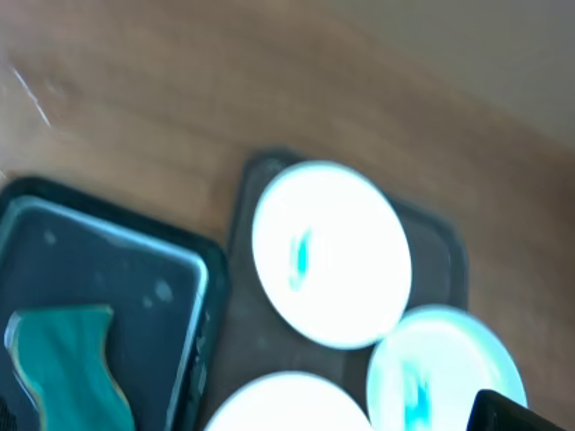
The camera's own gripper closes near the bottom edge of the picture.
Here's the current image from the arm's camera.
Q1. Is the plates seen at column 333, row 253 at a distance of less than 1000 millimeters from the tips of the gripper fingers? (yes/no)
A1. yes

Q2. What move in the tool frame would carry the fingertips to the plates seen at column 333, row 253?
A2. right by 93 millimeters, down by 134 millimeters, forward by 352 millimeters

